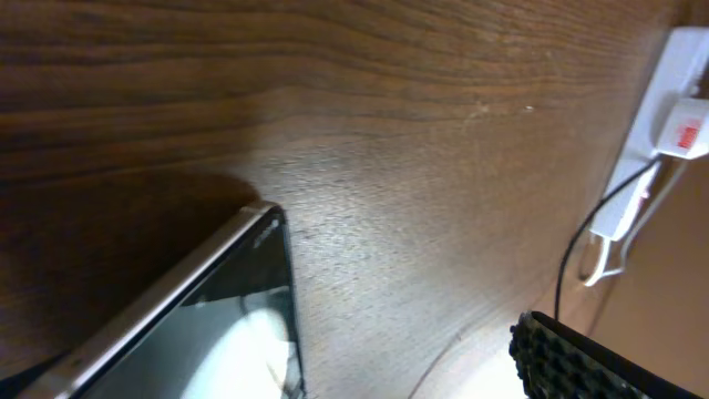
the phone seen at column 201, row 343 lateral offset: left by 3.5 centimeters
